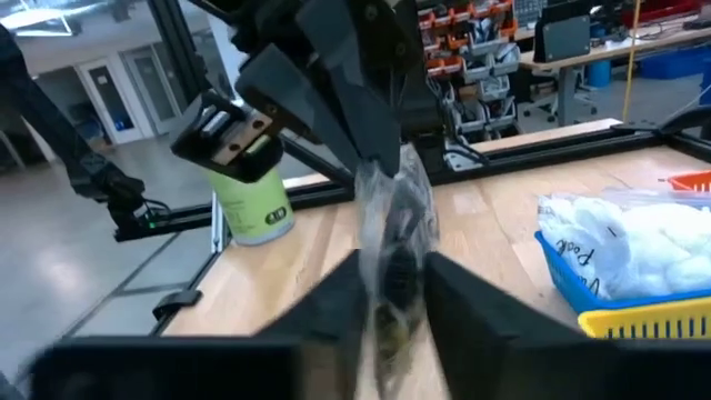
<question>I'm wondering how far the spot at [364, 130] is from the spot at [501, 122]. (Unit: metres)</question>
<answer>2.200 metres</answer>
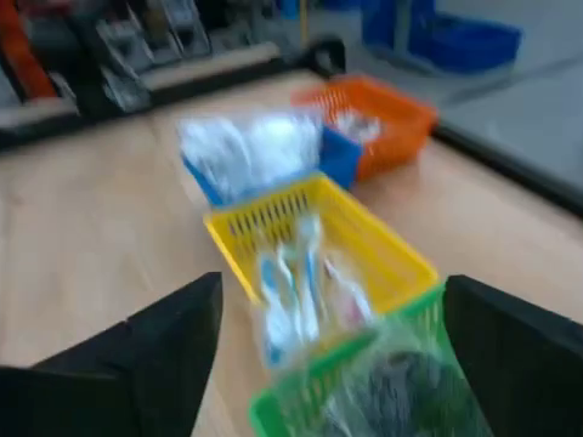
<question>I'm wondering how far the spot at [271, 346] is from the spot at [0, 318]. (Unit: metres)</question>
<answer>0.275 metres</answer>
